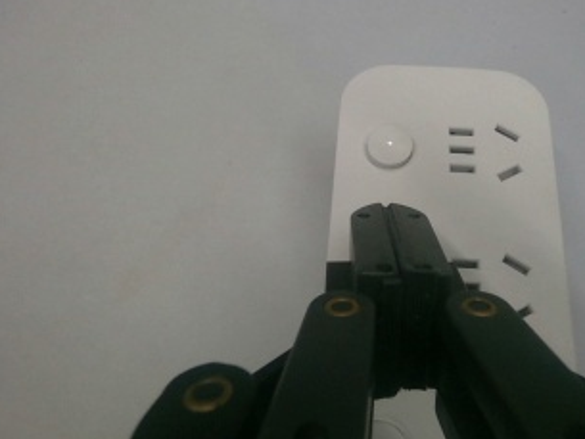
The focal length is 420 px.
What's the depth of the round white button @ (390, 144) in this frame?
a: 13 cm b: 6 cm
a
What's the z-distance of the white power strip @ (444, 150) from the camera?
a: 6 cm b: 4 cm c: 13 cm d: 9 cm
c
